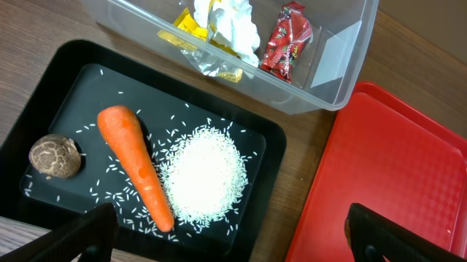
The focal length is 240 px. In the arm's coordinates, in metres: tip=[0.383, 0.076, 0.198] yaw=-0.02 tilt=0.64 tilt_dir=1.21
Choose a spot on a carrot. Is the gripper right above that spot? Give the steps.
Carrot: pixel (117, 120)
Where the gripper would land: (192, 181)
Offset right in the picture: about -0.082 m
Offset up in the picture: about 0.064 m
Picture right, in the arm's axes = (cos(yaw), sin(yaw)) = (cos(-0.02), sin(-0.02)) = (1.000, -0.020)
Picture up, in the arm's axes = (-sin(yaw), cos(yaw)) = (0.020, 1.000)
Move = offset right * picture right + offset up * picture up = -0.082 * (1.000, -0.020) + 0.064 * (0.020, 1.000) = (-0.081, 0.066) m
Target = tip + move = (0.383, 0.076) + (-0.081, 0.066) = (0.302, 0.142) m
Length of the move = sqrt((-0.081)^2 + 0.066^2) = 0.104 m
Lined up (within 0.02 m)? 0.104 >= 0.02, so no
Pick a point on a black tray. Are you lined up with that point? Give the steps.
Black tray: pixel (93, 80)
Where the gripper would land: (192, 181)
Offset right in the picture: about -0.121 m
Offset up in the picture: about 0.118 m
Picture right, in the arm's axes = (cos(yaw), sin(yaw)) = (cos(-0.02), sin(-0.02)) = (1.000, -0.020)
Picture up, in the arm's axes = (-sin(yaw), cos(yaw)) = (0.020, 1.000)
Move = offset right * picture right + offset up * picture up = -0.121 * (1.000, -0.020) + 0.118 * (0.020, 1.000) = (-0.119, 0.120) m
Target = tip + move = (0.383, 0.076) + (-0.119, 0.120) = (0.264, 0.196) m
Length of the move = sqrt((-0.119)^2 + 0.120^2) = 0.169 m
Lined up (within 0.02 m)? 0.169 >= 0.02, so no
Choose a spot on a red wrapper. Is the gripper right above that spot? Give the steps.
Red wrapper: pixel (292, 33)
Where the gripper would land: (192, 181)
Offset right in the picture: about 0.125 m
Offset up in the picture: about 0.199 m
Picture right, in the arm's axes = (cos(yaw), sin(yaw)) = (cos(-0.02), sin(-0.02)) = (1.000, -0.020)
Picture up, in the arm's axes = (-sin(yaw), cos(yaw)) = (0.020, 1.000)
Move = offset right * picture right + offset up * picture up = 0.125 * (1.000, -0.020) + 0.199 * (0.020, 1.000) = (0.129, 0.197) m
Target = tip + move = (0.383, 0.076) + (0.129, 0.197) = (0.512, 0.273) m
Length of the move = sqrt(0.129^2 + 0.197^2) = 0.235 m
Lined up (within 0.02 m)? 0.235 >= 0.02, so no
